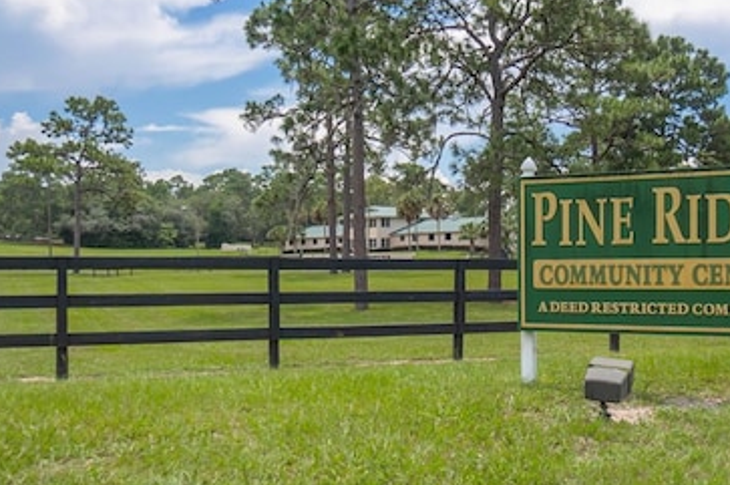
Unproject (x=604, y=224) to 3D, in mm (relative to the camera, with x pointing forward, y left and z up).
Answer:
(6039, -2003, 154)

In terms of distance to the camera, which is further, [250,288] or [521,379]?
[250,288]

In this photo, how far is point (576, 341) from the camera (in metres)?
14.0

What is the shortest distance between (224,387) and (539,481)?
285cm

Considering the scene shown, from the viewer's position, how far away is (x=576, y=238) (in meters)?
6.16

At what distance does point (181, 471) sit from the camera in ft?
12.8

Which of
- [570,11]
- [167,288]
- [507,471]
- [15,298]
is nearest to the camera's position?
[507,471]

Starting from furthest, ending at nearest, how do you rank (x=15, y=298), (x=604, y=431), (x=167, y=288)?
1. (x=167, y=288)
2. (x=15, y=298)
3. (x=604, y=431)

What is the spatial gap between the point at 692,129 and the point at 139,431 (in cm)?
2245

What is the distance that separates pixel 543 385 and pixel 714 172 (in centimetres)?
220

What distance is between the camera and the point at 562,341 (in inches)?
550

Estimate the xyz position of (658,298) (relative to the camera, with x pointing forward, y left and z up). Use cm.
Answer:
(578, -238, -45)

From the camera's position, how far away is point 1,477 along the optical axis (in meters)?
3.87

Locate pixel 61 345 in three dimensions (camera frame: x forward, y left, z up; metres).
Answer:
(8.36, 3.15, -1.09)

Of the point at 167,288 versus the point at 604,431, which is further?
the point at 167,288

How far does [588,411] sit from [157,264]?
5421 millimetres

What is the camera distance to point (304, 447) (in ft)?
13.8

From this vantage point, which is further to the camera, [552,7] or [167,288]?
[167,288]

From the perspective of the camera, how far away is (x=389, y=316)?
66.6ft

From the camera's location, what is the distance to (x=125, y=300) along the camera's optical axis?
880cm

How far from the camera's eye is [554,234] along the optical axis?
627 centimetres

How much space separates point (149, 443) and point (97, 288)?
29821 mm

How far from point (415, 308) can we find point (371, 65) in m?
8.42
